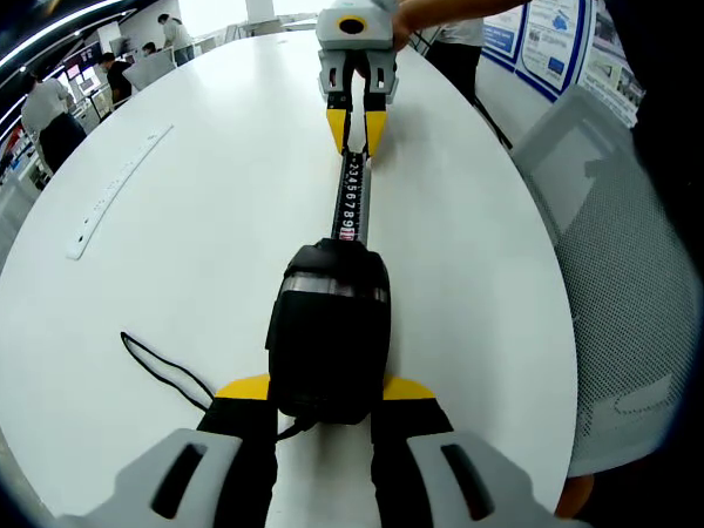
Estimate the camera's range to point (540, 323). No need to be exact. 17 centimeters
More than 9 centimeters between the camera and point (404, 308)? yep
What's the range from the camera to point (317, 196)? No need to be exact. 22 centimeters
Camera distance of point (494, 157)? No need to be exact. 29 centimeters
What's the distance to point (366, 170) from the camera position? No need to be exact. 24 centimeters
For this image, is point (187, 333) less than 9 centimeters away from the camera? nope
